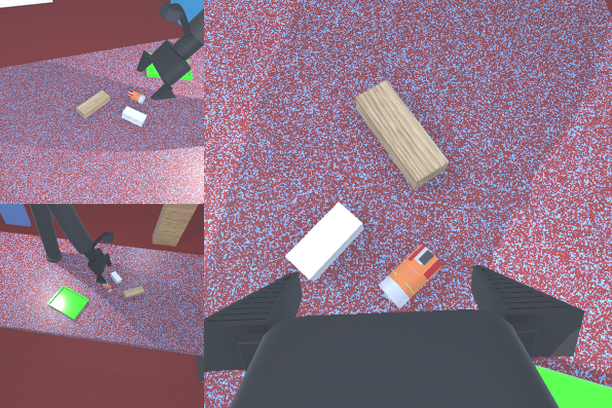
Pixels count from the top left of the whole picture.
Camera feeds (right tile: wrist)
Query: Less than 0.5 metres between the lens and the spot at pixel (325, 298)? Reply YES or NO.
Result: YES
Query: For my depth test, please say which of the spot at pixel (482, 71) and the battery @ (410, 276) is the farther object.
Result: spot at pixel (482, 71)
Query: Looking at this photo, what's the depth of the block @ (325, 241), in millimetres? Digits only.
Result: 247
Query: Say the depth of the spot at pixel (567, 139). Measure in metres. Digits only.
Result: 0.32
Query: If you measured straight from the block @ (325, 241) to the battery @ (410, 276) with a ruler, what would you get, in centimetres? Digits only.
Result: 7
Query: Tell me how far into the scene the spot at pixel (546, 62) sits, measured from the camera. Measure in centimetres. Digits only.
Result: 35
